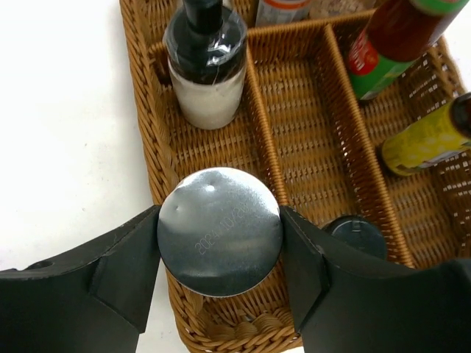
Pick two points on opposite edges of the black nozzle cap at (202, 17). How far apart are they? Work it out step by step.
Real size ≈ 2.2 cm
Endpoints: (187, 17), (221, 17)
Size in pixels = 221 − 187 = 34 px
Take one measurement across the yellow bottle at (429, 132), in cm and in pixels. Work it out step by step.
Real size ≈ 3.8 cm
Endpoints: (422, 118), (444, 159)
Size in pixels = √((444 − 422)² + (159 − 118)²) = 47 px
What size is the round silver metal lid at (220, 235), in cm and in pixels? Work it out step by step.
Real size ≈ 5.7 cm
Endpoints: (220, 168), (220, 296)
Size in pixels = 296 − 168 = 128 px
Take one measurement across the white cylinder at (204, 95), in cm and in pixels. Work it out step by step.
Real size ≈ 5.8 cm
Endpoints: (176, 94), (240, 97)
Size in pixels = √((240 − 176)² + (97 − 94)²) = 64 px
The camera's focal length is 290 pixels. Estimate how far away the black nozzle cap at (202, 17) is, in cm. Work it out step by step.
Depth = focal length × real size ÷ size in pixels = 290 × 2.2 ÷ 34 = 18.8 cm
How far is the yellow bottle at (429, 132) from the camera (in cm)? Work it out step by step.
Depth = focal length × real size ÷ size in pixels = 290 × 3.8 ÷ 47 = 23.4 cm
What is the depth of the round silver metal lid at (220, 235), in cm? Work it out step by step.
Depth = focal length × real size ÷ size in pixels = 290 × 5.7 ÷ 128 = 12.9 cm
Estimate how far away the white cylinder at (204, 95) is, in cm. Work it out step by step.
Depth = focal length × real size ÷ size in pixels = 290 × 5.8 ÷ 64 = 26.3 cm
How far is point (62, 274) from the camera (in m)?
0.06
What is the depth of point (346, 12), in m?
0.32
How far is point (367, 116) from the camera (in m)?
0.31
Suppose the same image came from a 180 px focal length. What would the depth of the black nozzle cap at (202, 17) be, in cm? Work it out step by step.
Depth = focal length × real size ÷ size in pixels = 180 × 2.2 ÷ 34 = 11.6 cm
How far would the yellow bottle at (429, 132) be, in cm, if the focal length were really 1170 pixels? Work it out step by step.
Depth = focal length × real size ÷ size in pixels = 1170 × 3.8 ÷ 47 = 94.6 cm
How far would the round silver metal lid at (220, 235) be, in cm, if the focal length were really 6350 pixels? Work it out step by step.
Depth = focal length × real size ÷ size in pixels = 6350 × 5.7 ÷ 128 = 282.8 cm
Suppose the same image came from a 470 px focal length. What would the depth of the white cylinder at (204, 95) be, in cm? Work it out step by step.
Depth = focal length × real size ÷ size in pixels = 470 × 5.8 ÷ 64 = 42.6 cm
